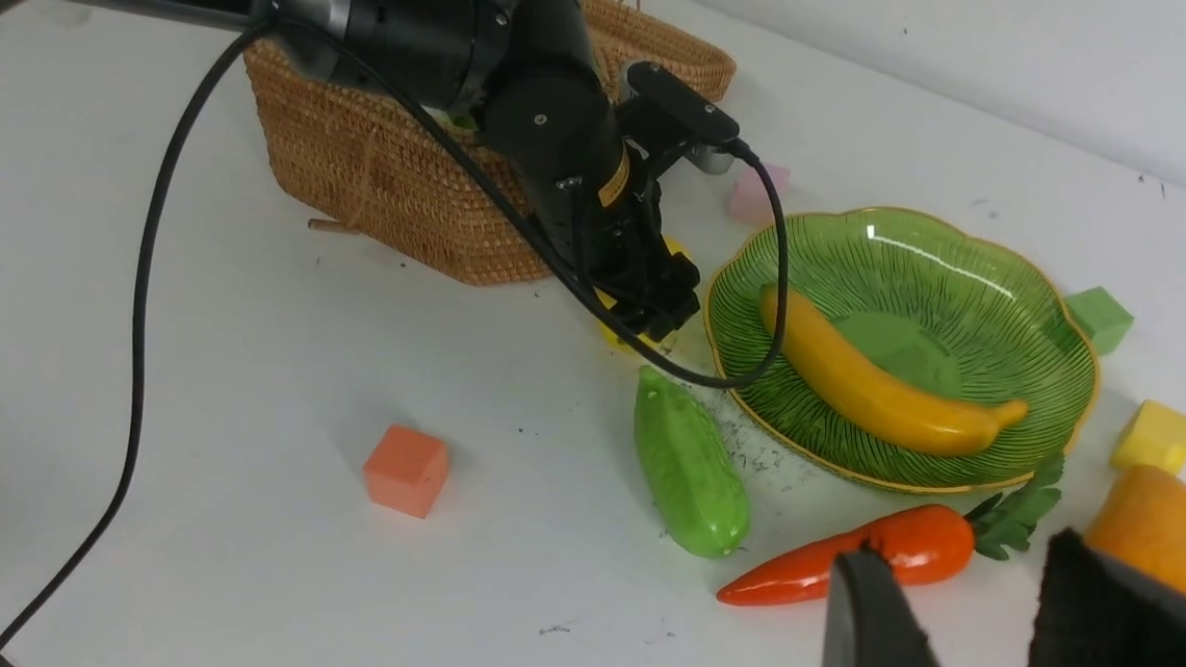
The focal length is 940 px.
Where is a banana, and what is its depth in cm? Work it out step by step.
Position in the image: (924, 422)
Edge pixels: (784, 339), (993, 440)
Span in pixels = sqrt((993 - 784)^2 + (440 - 339)^2) = 232 px
Actual span ≈ 13.8 cm
Depth = focal length * actual span / span in pixels = 940 * 13.8 / 232 = 55.9 cm
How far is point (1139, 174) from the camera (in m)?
0.794
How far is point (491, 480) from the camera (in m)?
0.580
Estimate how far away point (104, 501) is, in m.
0.566
